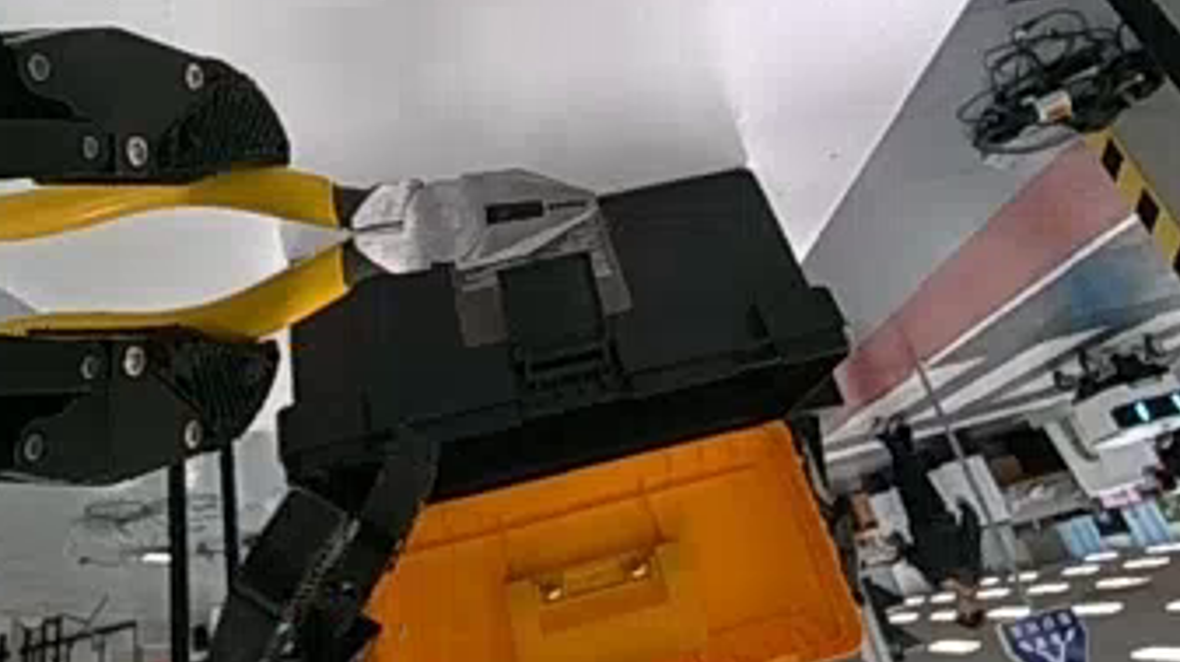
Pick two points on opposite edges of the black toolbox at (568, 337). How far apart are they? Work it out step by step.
Actual span ~ 33.0 cm
Endpoints: (287, 406), (804, 280)
Span in the image = sqrt((804 - 287)**2 + (406 - 280)**2) = 532 px
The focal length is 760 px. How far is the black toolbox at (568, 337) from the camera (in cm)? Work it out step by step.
Depth = focal length * actual span / span in the image = 760 * 33.0 / 532 = 47.1 cm
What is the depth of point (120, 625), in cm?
608.2
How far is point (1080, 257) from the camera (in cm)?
351.3
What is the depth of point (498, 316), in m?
0.480
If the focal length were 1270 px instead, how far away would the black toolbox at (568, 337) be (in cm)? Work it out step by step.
Depth = focal length * actual span / span in the image = 1270 * 33.0 / 532 = 78.8 cm
